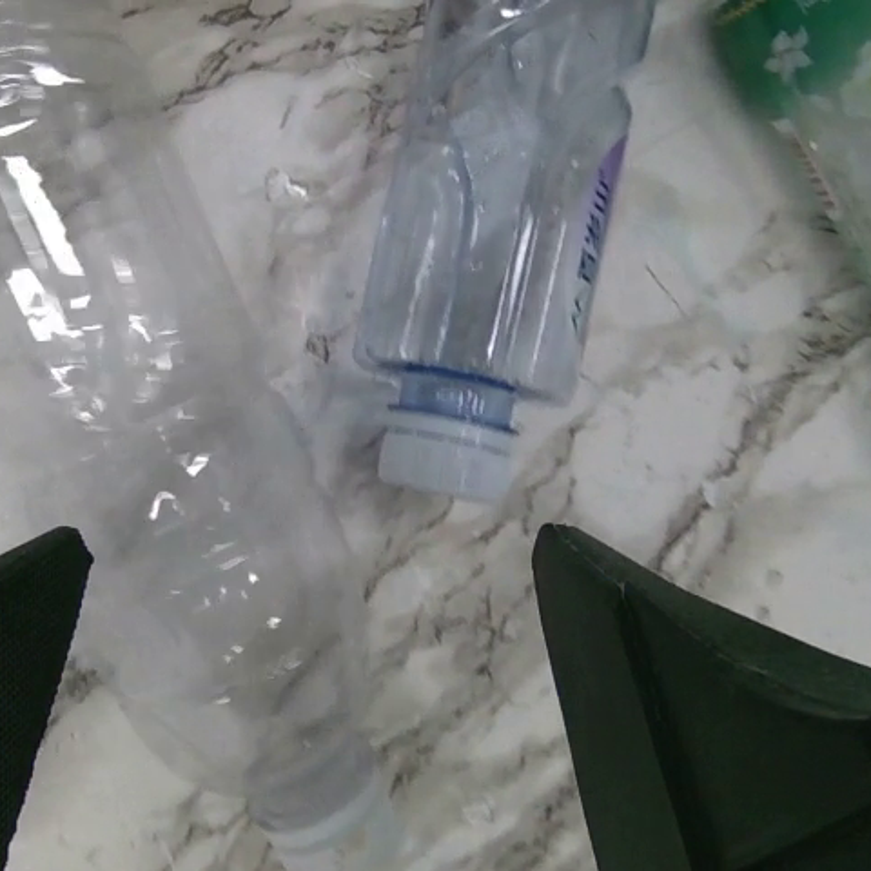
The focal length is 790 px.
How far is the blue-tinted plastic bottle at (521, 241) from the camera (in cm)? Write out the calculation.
Real span ≈ 6.1 cm
Opposite edges: (382, 212), (600, 258)
Apparent span = √((600 - 382)² + (258 - 212)²) = 223 px
Depth = focal length · real span / apparent span = 790 · 6.1 / 223 = 21.6 cm
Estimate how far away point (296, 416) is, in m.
0.219
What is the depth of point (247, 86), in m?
0.213
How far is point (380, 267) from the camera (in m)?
0.218
